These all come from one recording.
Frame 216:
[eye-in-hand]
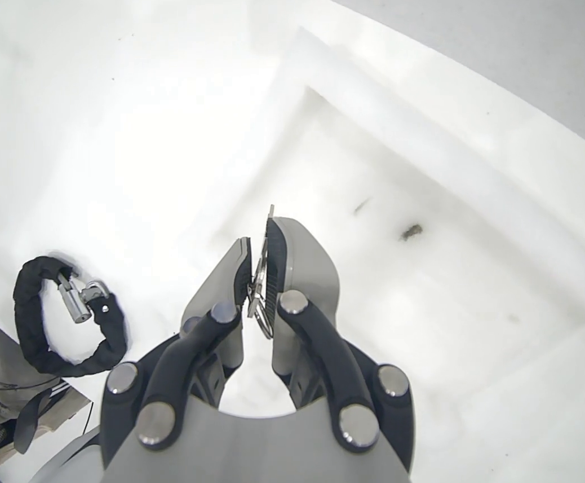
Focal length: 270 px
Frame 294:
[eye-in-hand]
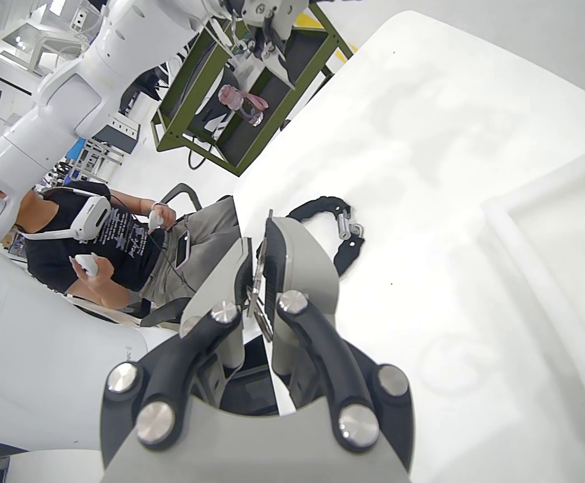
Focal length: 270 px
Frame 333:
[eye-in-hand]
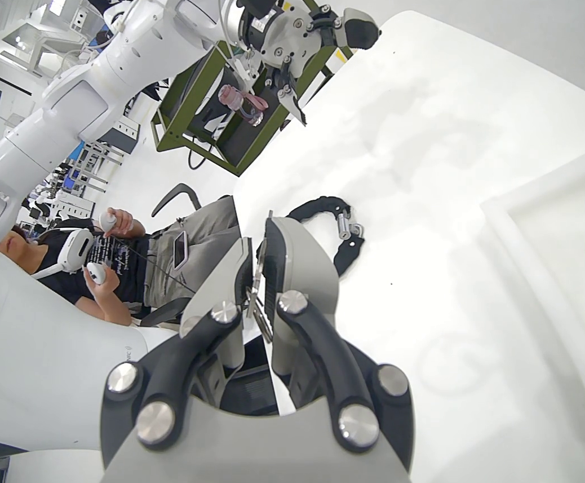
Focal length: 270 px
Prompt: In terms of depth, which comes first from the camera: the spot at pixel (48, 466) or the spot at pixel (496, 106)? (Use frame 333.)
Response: spot at pixel (496, 106)

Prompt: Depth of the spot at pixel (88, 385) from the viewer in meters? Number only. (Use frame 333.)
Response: 0.360

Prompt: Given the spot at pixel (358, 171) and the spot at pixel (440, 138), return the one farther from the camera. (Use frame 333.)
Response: spot at pixel (358, 171)

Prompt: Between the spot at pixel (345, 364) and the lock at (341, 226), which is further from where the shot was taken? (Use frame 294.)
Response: lock at (341, 226)

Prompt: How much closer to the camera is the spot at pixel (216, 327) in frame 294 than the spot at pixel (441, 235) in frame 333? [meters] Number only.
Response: 0.303

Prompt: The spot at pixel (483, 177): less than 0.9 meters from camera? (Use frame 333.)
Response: Yes

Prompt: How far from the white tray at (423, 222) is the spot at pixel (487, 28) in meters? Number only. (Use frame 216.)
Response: 0.115

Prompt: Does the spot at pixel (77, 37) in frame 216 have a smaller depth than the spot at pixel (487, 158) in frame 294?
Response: Yes

